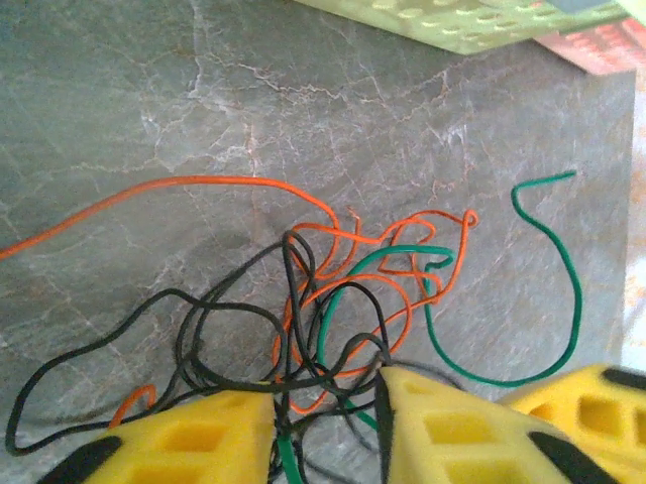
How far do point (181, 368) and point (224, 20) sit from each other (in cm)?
11.4

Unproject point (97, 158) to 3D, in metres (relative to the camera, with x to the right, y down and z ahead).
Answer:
(-0.061, -0.023, 0.108)

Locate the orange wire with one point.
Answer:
[232, 180]

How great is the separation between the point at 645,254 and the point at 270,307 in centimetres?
58.9

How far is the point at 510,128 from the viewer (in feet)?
0.833

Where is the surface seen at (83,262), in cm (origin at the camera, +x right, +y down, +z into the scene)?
(-6.4, 0.5, 10.8)

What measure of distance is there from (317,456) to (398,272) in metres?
0.089

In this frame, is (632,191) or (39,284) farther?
(632,191)

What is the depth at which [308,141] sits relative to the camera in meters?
0.153

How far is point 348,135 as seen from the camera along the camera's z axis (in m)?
0.166

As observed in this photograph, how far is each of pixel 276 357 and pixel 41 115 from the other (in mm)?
107

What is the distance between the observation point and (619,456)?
0.337 ft

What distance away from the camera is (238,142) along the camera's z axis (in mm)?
135

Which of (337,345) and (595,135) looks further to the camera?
(595,135)

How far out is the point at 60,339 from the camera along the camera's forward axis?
10.6cm

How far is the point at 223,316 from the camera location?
136mm

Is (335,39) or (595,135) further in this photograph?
(595,135)

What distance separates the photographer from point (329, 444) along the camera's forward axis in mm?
172

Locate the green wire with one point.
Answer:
[578,303]
